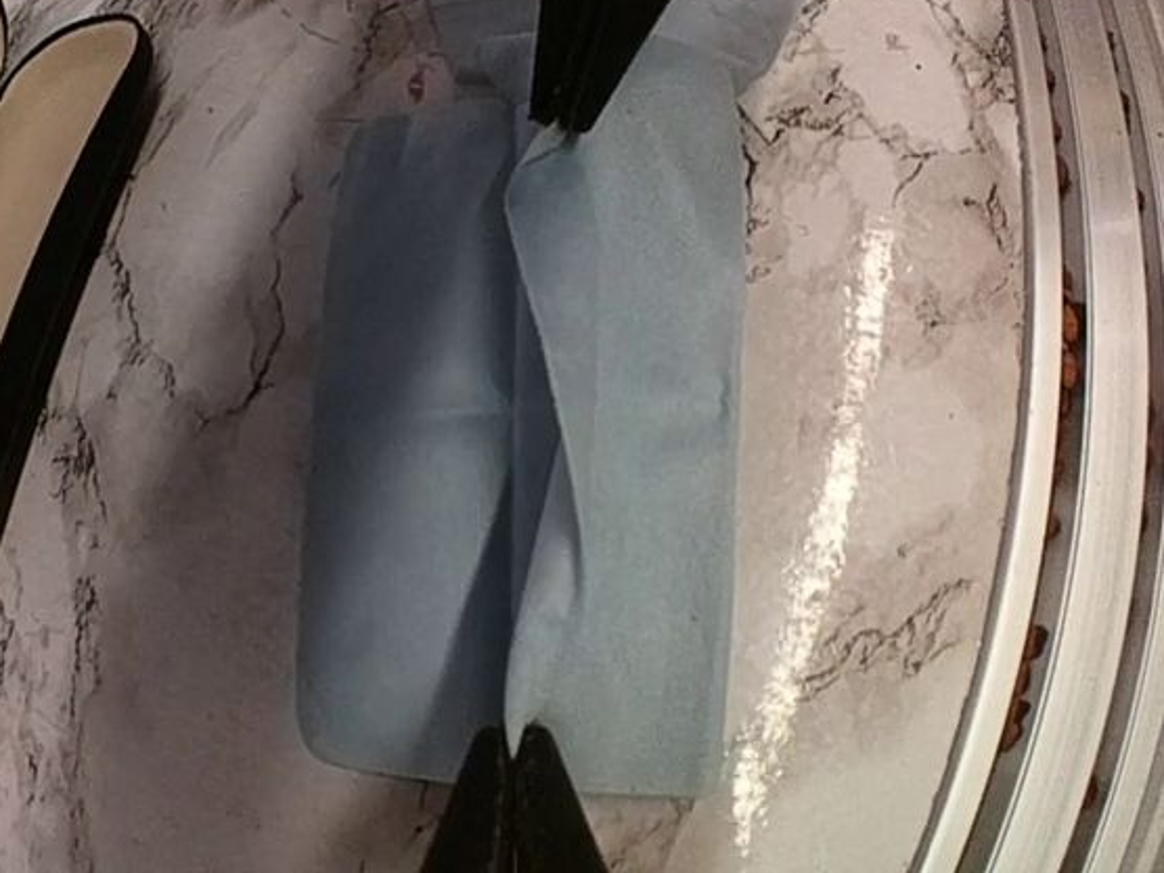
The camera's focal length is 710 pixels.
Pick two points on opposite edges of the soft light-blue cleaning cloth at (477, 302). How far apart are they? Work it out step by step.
Physical span: about 8.3 cm
Edges: (328, 279), (739, 344)
Span in the image = sqrt((739 - 328)^2 + (344 - 279)^2) = 416 px
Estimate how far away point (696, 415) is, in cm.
12.3
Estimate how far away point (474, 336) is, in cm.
13.3
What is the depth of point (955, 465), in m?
0.119
